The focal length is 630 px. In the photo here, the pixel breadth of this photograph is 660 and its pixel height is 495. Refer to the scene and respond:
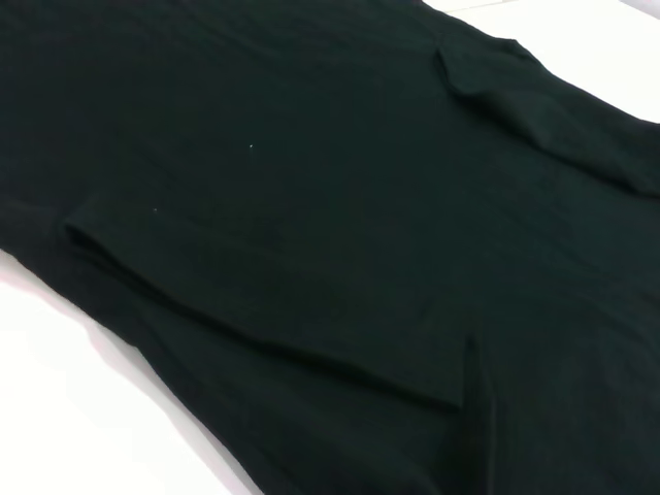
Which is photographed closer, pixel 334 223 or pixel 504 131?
pixel 334 223

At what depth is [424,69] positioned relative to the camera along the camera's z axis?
513 mm

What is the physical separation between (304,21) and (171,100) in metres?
0.178

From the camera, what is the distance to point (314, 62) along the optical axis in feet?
1.555

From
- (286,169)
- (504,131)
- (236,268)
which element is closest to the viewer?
(236,268)

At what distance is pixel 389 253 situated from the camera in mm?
336

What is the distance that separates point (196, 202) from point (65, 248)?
0.074 m

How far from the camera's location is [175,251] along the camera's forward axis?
0.297 m

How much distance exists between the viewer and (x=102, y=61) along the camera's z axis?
405mm

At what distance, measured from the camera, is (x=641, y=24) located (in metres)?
0.773

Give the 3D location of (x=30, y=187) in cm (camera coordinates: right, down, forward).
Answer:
(-14.2, -3.1, 30.8)

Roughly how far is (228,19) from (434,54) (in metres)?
0.173

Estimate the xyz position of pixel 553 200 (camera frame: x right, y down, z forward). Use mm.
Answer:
(149, -33, 411)

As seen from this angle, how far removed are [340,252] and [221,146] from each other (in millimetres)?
102

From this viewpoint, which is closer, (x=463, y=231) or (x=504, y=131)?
(x=463, y=231)

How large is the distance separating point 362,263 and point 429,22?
34.1 centimetres

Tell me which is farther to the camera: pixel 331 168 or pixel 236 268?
pixel 331 168

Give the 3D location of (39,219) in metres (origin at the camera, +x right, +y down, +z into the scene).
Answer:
(-0.129, -0.014, 0.288)

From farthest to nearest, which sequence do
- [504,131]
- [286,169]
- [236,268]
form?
1. [504,131]
2. [286,169]
3. [236,268]

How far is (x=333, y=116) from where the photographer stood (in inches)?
16.80

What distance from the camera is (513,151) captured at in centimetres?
44.6

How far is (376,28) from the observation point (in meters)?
0.544

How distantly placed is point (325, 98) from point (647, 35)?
0.500 meters
